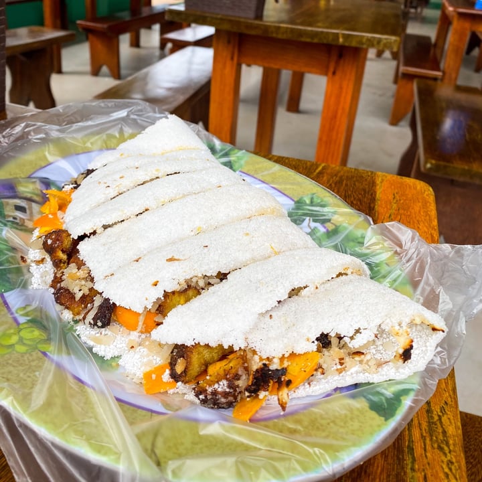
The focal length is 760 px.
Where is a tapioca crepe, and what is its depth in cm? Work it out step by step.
Position in the image: (214, 282)
Edge pixels: (43, 205), (422, 369)
Apparent size = √((422 - 43)² + (369 - 205)²) = 413 px
Actual size ≈ 20.8 cm
Depth = focal length · actual size / apparent size = 760 · 20.8 / 413 = 38.3 cm
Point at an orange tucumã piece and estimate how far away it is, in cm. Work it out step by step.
Position in the image: (298, 369)
Edge pixels: (270, 394), (316, 351)
Apparent size = √((316 - 270)² + (394 - 351)²) = 63 px
Actual size ≈ 3.0 cm
Depth = focal length · actual size / apparent size = 760 · 3.0 / 63 = 36.2 cm
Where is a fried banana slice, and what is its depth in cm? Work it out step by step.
Position in the image: (193, 360)
Edge pixels: (170, 369), (231, 348)
Apparent size = √((231 - 170)² + (369 - 348)²) = 65 px
Actual size ≈ 3.1 cm
Depth = focal length · actual size / apparent size = 760 · 3.1 / 65 = 36.2 cm
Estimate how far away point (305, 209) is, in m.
0.465
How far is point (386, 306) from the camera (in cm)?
36.9
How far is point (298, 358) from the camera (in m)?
0.364
